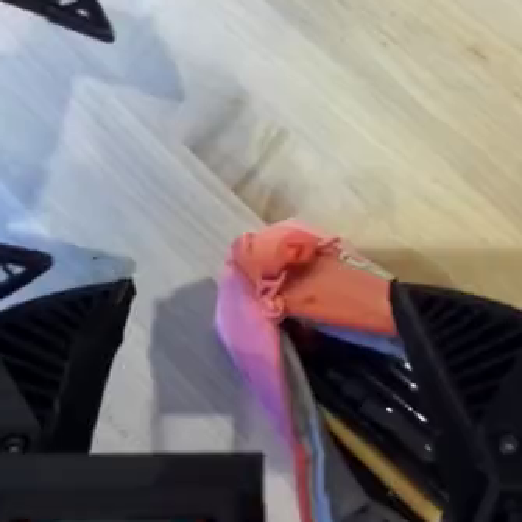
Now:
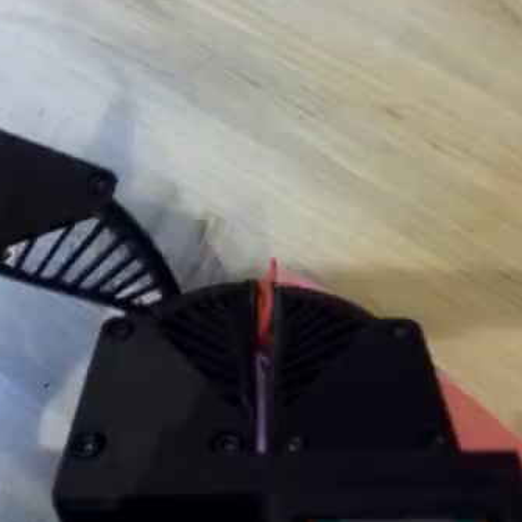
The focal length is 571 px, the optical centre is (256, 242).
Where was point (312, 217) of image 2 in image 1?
[374, 144]
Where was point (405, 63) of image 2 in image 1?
[502, 3]
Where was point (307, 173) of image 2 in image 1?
[378, 100]
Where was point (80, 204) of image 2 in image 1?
moved
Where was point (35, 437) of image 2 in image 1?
hidden
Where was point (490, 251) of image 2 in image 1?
out of view
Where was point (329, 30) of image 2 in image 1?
out of view
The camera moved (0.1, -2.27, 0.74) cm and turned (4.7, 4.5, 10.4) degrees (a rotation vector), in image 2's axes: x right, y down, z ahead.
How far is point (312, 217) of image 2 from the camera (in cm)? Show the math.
Same point in image 1: (374, 144)
Lens distortion: small
Corrected for the turn = (374, 144) rotated by (-4.7, -4.5, -10.4) degrees = (312, 177)
Disparity in y = 177 - 217 = -40 px
Pixels from centre = 177 - 242 = -65 px
Depth = (focal length * move down - pixels from centre * move ahead) / disparity = (571 * (-2.27) - (-65) * 0.74) / (-40) = (-1296.17 - (-48.1)) / (-40) = -1248.07 / (-40) = 31.2 cm
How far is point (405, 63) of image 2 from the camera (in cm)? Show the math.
Same point in image 1: (502, 3)
Lens distortion: small
Corrected for the turn = (502, 3) rotated by (-4.7, -4.5, -10.4) degrees = (404, 28)
Disparity in y = 28 - 63 = -35 px
Pixels from centre = 28 - 242 = -214 px
Depth = (focal length * move down - pixels from centre * move ahead) / disparity = (571 * (-2.27) - (-214) * 0.74) / (-35) = (-1296.17 - (-158.36)) / (-35) = -1137.81 / (-35) = 32.5 cm
